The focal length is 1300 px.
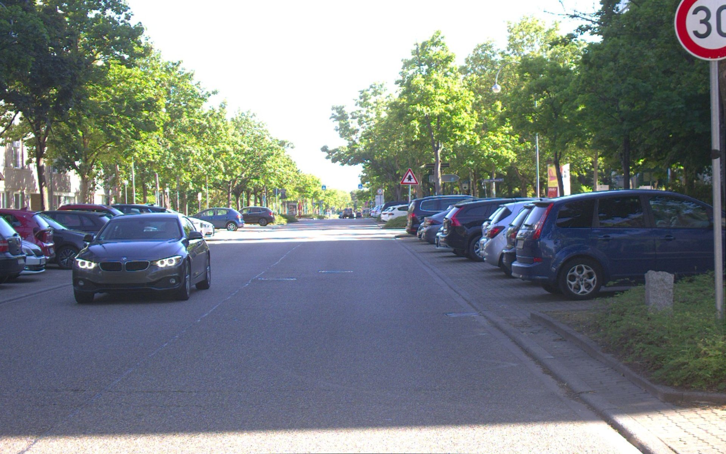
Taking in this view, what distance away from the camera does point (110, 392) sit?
10631mm

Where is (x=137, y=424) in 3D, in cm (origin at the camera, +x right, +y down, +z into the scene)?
(-156, 141, 909)

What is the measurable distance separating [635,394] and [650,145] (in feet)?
131

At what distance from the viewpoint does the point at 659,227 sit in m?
19.0

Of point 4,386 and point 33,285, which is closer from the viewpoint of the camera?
point 4,386

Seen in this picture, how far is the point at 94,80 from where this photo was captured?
152 feet

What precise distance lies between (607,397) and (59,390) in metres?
4.50

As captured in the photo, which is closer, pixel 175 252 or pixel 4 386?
pixel 4 386

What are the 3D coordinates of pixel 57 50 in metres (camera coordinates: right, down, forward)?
(-10.51, -5.93, 44.93)

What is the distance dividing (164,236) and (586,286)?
835cm

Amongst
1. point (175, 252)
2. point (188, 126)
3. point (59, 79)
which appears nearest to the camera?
point (175, 252)

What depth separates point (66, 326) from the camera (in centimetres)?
1644

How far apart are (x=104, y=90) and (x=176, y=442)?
47366mm

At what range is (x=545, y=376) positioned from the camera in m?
11.5

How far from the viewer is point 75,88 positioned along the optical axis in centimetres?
4698

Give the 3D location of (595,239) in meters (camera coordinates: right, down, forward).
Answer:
(3.44, 0.24, 18.94)

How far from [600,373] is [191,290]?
10.8 m

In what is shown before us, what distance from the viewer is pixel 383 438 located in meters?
8.54

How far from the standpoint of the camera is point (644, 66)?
25476mm

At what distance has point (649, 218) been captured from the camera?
19.1m

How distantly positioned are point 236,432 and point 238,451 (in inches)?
27.6

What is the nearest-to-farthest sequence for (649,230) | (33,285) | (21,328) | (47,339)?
1. (47,339)
2. (21,328)
3. (649,230)
4. (33,285)
